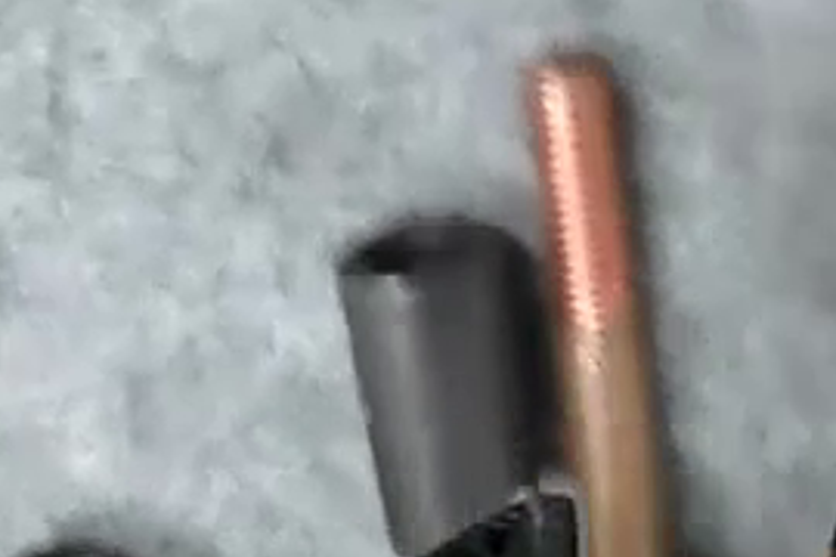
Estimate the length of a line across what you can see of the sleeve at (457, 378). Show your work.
Actual size ≈ 2.1 cm
Endpoints: (361, 398), (546, 360)
Size in the image = √((546 - 361)² + (398 - 360)²) = 189 px
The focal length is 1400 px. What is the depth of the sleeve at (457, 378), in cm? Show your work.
Depth = focal length × actual size / size in the image = 1400 × 2.1 / 189 = 15.6 cm
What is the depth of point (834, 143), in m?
0.146
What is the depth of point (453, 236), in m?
0.152
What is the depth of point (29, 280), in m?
0.148
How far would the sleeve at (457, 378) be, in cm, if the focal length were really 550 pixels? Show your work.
Depth = focal length × actual size / size in the image = 550 × 2.1 / 189 = 6.1 cm
